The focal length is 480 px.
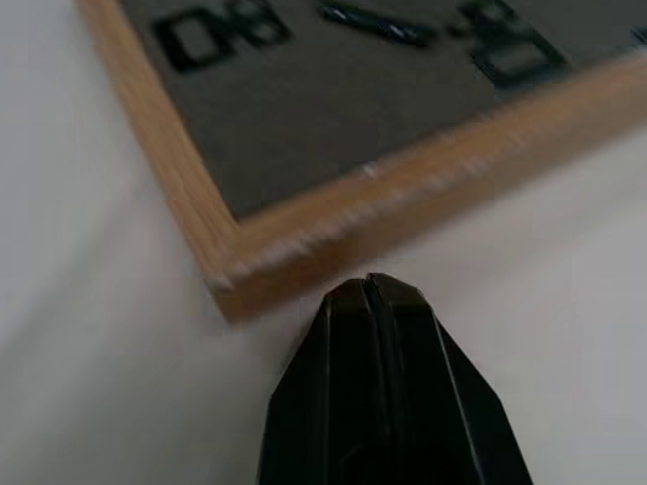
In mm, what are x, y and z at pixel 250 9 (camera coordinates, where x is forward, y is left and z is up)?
(124, 19, 60)

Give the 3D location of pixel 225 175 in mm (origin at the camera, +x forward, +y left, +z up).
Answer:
(95, 19, 13)

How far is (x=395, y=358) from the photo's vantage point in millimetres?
65

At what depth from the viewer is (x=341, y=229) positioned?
8.5 centimetres

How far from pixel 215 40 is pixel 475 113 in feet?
0.205

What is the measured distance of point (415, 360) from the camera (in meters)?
0.065

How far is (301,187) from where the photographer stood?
94 millimetres

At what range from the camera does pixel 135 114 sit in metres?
0.096

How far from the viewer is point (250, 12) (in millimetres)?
122

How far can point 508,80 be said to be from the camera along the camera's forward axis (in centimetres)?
10.7

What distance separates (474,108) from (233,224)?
0.060 meters

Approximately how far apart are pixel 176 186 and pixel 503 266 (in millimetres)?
74

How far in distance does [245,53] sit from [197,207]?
0.047m

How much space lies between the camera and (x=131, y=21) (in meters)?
0.122

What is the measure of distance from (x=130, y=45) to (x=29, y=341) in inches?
2.75

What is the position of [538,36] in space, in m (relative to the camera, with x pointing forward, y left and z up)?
(0.114, -0.051, 0.049)

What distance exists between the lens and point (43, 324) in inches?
4.26
